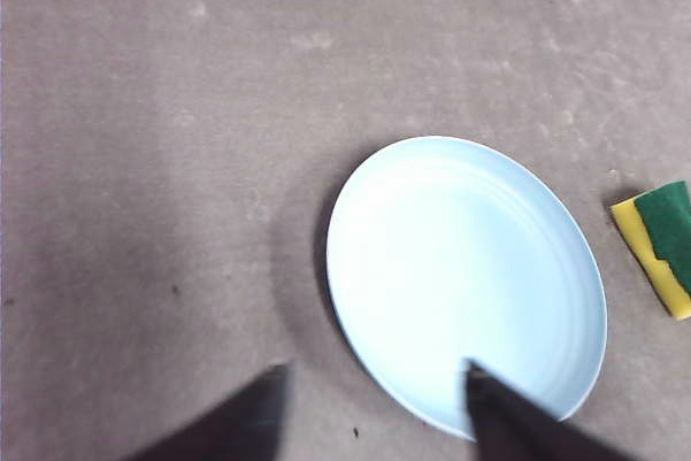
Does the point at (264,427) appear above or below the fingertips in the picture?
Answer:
Below.
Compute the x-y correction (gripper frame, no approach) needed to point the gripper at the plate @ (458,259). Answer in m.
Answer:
0.056 m to the right, then 0.046 m down.
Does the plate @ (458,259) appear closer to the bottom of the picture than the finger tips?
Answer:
No.
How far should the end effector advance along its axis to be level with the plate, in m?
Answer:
0.224 m.
